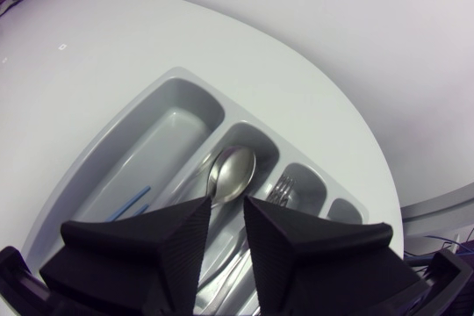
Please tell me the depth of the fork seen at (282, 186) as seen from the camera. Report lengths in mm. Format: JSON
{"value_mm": 210}
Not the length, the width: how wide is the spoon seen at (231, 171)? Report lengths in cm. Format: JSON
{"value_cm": 4.2}
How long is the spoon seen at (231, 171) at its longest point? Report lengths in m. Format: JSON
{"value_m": 0.069}
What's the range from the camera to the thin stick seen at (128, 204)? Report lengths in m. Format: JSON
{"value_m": 0.189}
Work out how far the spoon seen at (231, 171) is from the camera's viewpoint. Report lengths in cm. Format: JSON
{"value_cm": 20.0}
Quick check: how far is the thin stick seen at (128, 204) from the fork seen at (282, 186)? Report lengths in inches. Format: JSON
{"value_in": 6.6}
